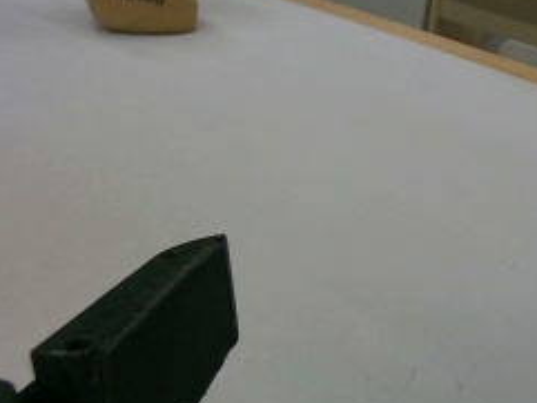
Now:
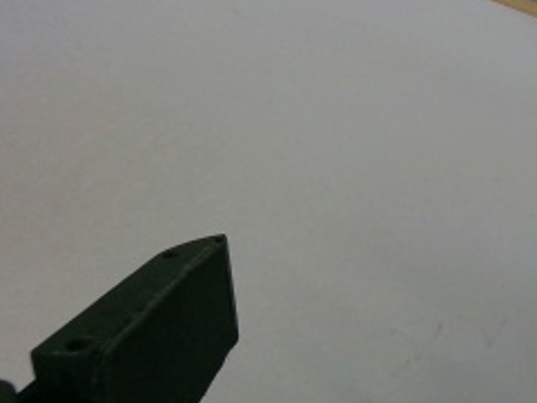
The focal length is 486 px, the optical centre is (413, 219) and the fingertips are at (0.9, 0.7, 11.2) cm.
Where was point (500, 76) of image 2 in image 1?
[472, 131]
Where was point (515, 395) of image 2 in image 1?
out of view
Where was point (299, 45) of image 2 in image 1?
[283, 106]
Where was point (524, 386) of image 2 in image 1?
out of view
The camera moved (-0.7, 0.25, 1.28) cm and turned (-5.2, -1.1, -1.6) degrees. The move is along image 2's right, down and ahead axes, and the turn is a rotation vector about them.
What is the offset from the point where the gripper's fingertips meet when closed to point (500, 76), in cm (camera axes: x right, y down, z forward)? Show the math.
Match in image 1: (472, 131)
Lens distortion: small
Without the rotation = (472, 131) rotated by (5.2, 1.1, 1.6) degrees = (486, 86)
Parallax in x = 486 - 500 = -14 px
Pixels from centre = 486 - 413 = 73 px
Depth = (focal length · move right - pixels from centre · move ahead) / parallax = (486 · (-0.7) - 73 · 1.28) / (-14) = (-340.2 - 93.44) / (-14) = -433.64 / (-14) = 31.0 cm
Right of the camera = (x - centre x) · depth / focal length = (500 - 413) · 31.0 / 486 = 5.5 cm
Down from the camera = (y - centre y) · depth / focal length = (76 - 219) · 31.0 / 486 = -9.1 cm
Offset = (right, down, depth) - fingertips = (5.5, -9.1, 31.0) - (0.9, 0.7, 11.2) = (4.6, -9.8, 19.8) cm
Would closing now pinch that exact spot? no
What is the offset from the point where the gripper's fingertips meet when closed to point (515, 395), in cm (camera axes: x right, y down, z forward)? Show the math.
Match in image 1: out of view, so can't triangulate
Estimated depth ≈ 15.9 cm
Right of the camera = (x - centre x) · depth / focal length = (515 - 413) · 15.9 / 486 = 3.3 cm
Down from the camera = (y - centre y) · depth / focal length = (395 - 219) · 15.9 / 486 = 5.8 cm
Offset = (right, down, depth) - fingertips = (3.3, 5.8, 15.9) - (0.9, 0.7, 11.2) = (2.4, 5.1, 4.7) cm
Would closing now pinch that exact spot? no
